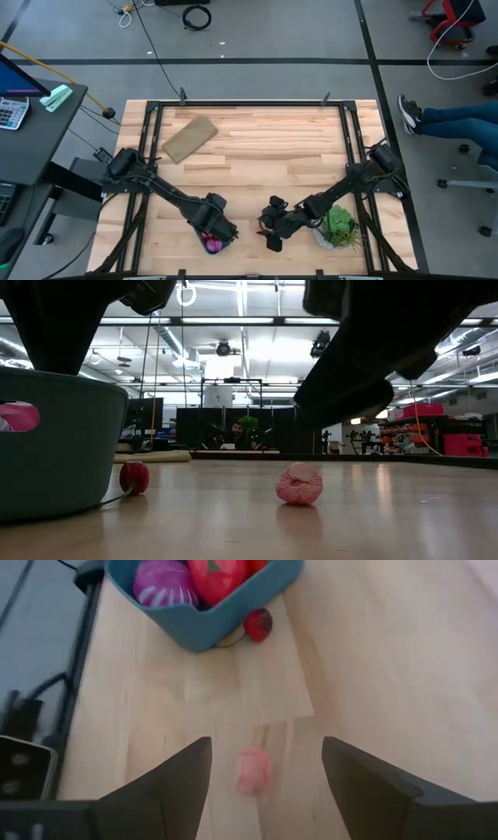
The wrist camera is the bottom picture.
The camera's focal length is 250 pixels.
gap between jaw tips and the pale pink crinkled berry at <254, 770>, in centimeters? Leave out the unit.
4.2
